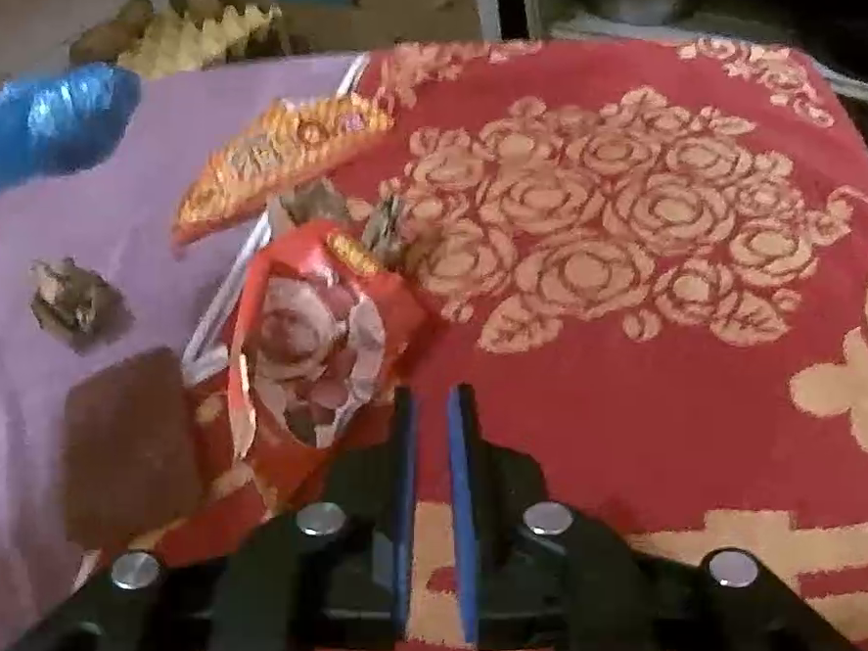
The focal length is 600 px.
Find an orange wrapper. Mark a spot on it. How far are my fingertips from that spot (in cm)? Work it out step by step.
Where the fingertips would meet: pixel (433, 410), depth ≈ 12.9 cm
Orange wrapper: pixel (280, 156), depth ≈ 33.4 cm
Ahead = object depth - fingertip depth = 33.4 - 12.9 = 20.5 cm
Right of the fingertips ≈ -8.6 cm
Down from the fingertips ≈ -8.7 cm
Straight-line distance = sqrt(ahead^2 + right^2 + down^2) = sqrt(20.5^2 + (-8.6)^2 + (-8.7)^2) = 23.9 cm
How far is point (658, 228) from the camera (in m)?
0.265
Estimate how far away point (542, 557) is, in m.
0.069
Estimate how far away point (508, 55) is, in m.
0.415
